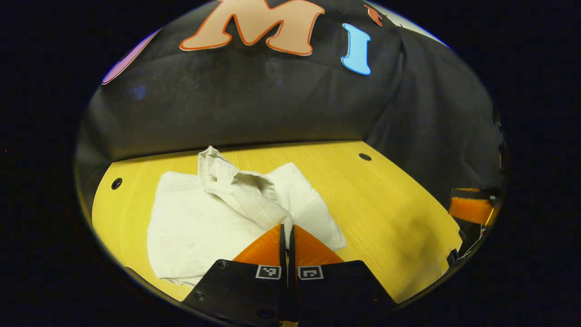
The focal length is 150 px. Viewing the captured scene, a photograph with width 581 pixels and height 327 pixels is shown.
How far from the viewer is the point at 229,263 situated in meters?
0.06

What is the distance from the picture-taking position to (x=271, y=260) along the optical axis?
0.08 meters

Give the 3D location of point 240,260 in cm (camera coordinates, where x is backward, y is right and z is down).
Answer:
(-7.5, -3.4, 7.3)

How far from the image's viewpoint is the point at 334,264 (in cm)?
6.8

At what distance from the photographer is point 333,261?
0.252 feet

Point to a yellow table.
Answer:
[386, 199]

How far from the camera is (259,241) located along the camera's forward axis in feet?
0.34

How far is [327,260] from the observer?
0.259ft

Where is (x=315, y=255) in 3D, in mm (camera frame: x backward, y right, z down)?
(-85, 18, 73)

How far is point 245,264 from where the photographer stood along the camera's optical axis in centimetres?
6.7

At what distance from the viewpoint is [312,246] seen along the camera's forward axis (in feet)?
0.32
